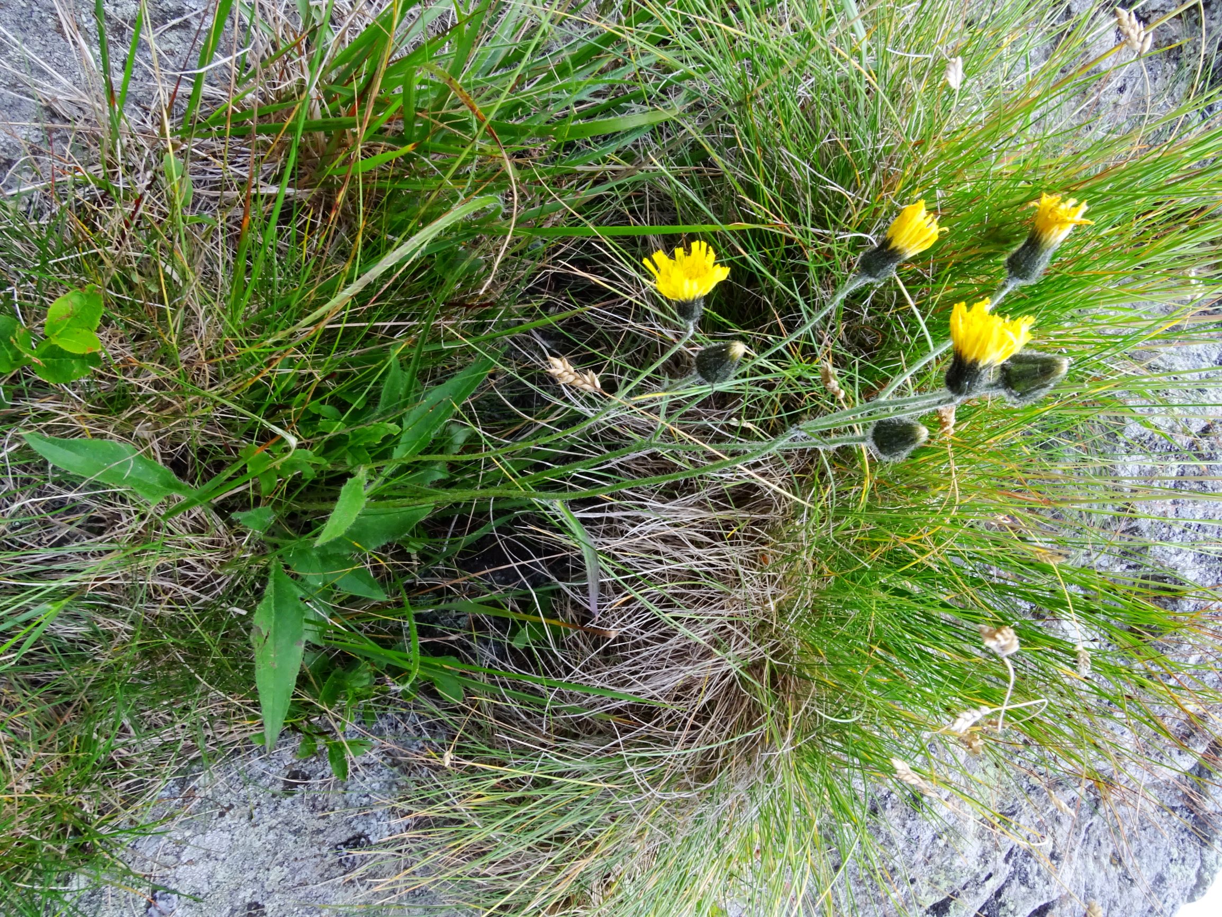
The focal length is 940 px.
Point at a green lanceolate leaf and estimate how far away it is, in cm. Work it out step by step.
Location: (278, 648)
Edge pixels: (270, 748), (282, 567)
Span in the image = sqrt((282 - 270)**2 + (748 - 567)**2) = 181 px
Actual span ~ 4.9 cm
Depth = focal length * actual span / span in the image = 940 * 4.9 / 181 = 25.4 cm
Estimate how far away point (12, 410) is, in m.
0.261
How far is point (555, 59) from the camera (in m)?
0.296
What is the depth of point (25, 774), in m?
0.285
